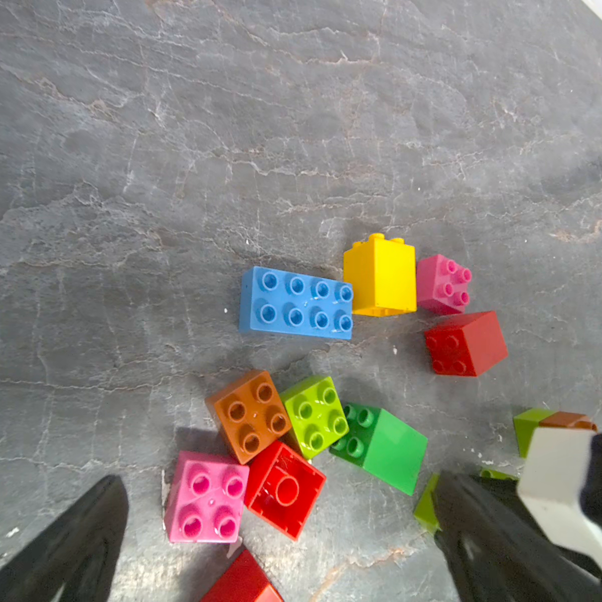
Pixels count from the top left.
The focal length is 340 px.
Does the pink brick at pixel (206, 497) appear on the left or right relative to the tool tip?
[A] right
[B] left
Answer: [B] left
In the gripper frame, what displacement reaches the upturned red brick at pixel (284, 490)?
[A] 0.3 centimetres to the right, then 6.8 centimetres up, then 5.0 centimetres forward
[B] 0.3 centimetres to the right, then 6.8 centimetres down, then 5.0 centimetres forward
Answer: [B] 0.3 centimetres to the right, then 6.8 centimetres down, then 5.0 centimetres forward
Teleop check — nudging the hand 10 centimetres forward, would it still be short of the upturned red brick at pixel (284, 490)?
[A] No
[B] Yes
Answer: [A] No
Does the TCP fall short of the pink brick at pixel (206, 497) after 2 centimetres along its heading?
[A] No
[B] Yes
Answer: [B] Yes
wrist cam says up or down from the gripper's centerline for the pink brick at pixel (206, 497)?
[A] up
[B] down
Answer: [B] down
